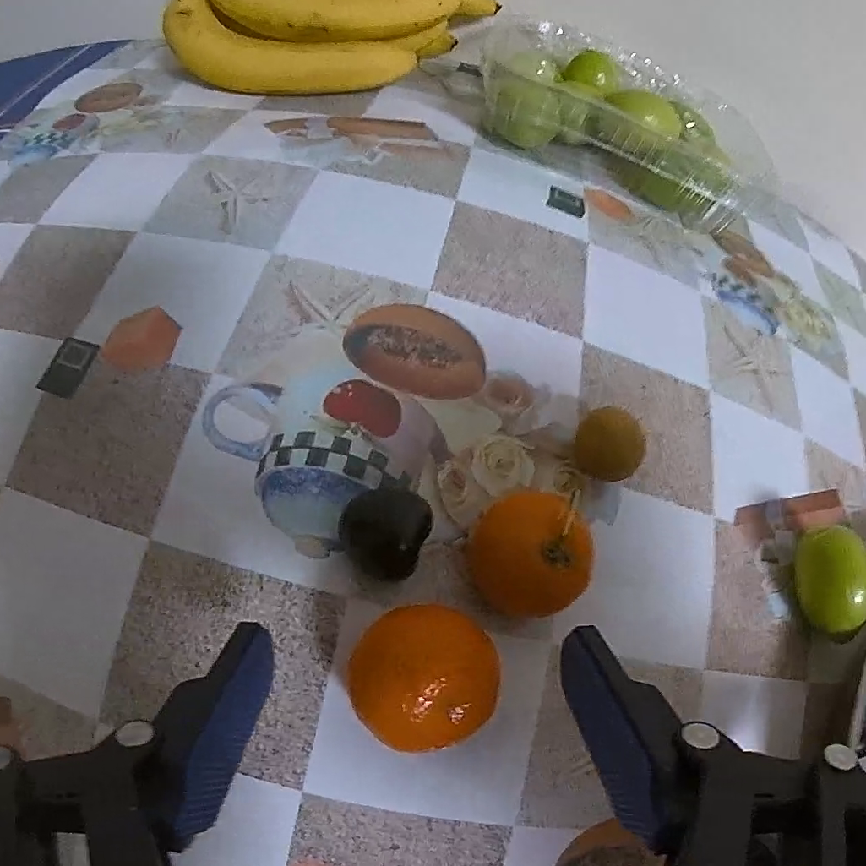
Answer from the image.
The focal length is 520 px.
Input: Turn this picture upside down. Is the dark fruit at [386, 525] then on the left or right of the green apple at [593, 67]?
Output: right
Input: Which of the two gets the smaller horizontal pixel coordinate, the orange at [424, 673] or the green apple?
Output: the orange
Input: Scanning the photo from top to bottom, do you reach the orange at [424, 673] before the green apple?
Output: no
